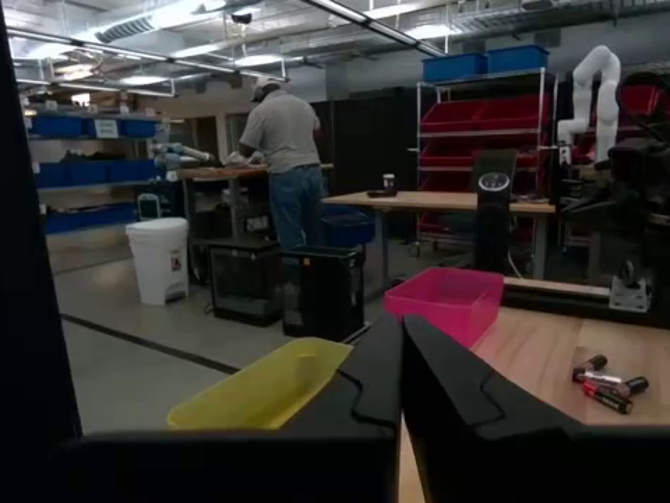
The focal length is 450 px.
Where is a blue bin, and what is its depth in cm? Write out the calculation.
Position in the image: (519, 57)
Edge pixels: (488, 62), (547, 55)
Size in pixels = √((547 - 488)² + (62 - 55)²) = 59 px
True size ≈ 46.8 cm
Distance = focal length × true size / size in pixels = 450 × 46.8 / 59 = 356.9 cm
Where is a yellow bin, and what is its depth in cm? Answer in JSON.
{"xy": [258, 397], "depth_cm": 42.7}
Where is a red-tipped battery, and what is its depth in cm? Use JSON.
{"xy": [598, 391], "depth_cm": 47.3}
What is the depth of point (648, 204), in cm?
52.0
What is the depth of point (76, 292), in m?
3.802
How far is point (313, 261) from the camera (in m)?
2.664
